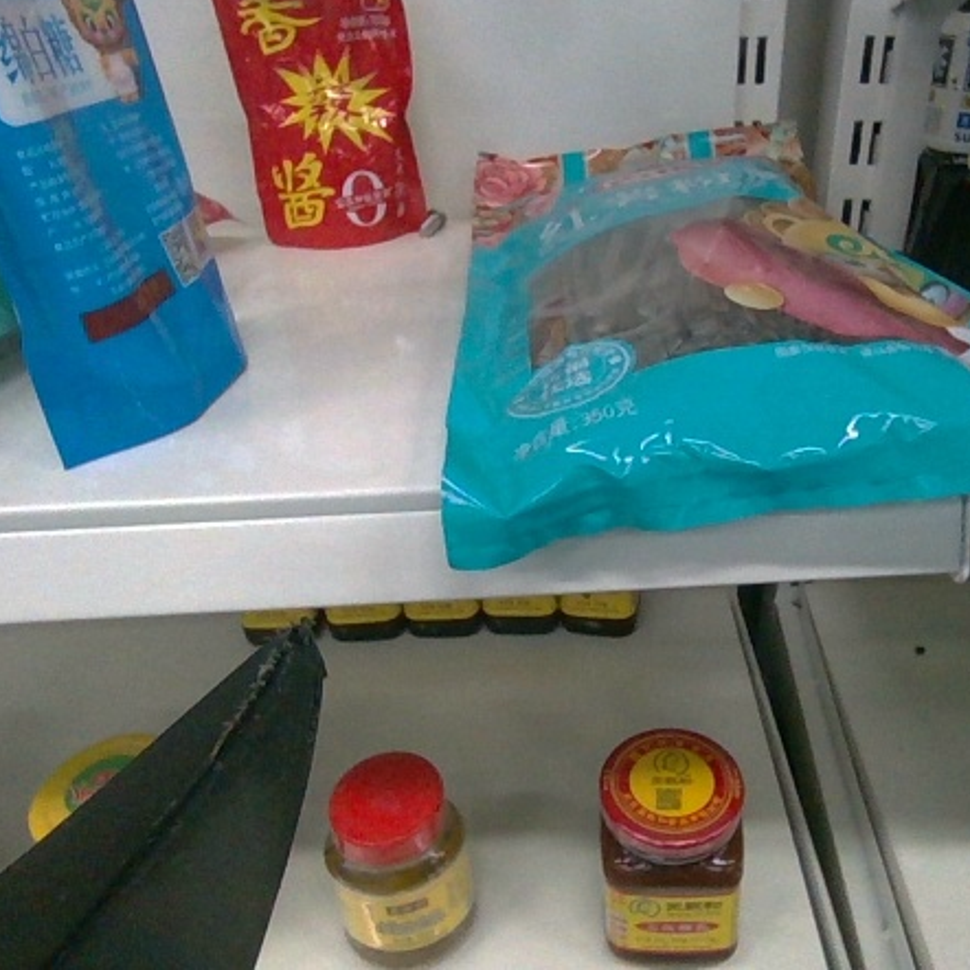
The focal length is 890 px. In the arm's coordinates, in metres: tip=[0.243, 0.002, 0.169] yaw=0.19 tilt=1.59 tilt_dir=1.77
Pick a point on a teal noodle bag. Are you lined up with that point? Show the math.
Teal noodle bag: pixel (12, 25)
Going straight down, the gripper lands: below the image
Gap right in the image ~ -0.174 m
Gap up in the image ~ 0.206 m
Image right, in the arm's axes = (cos(yaw), sin(yaw)) = (cos(0.19), sin(0.19)) = (0.982, 0.189)
Image up, in the arm's axes = (-sin(yaw), cos(yaw)) = (-0.189, 0.982)
Move = gap right * image right + gap up * image up = -0.174 * (0.982, 0.189) + 0.206 * (-0.189, 0.982) = (-0.210, 0.169) m
Goal = tip + move = (0.243, 0.002) + (-0.210, 0.169) = (0.033, 0.171) m
Distance to move = sqrt((-0.210)**2 + 0.169**2) = 0.270 m
Lined up (within 0.02 m)? 0.270 >= 0.02, so no
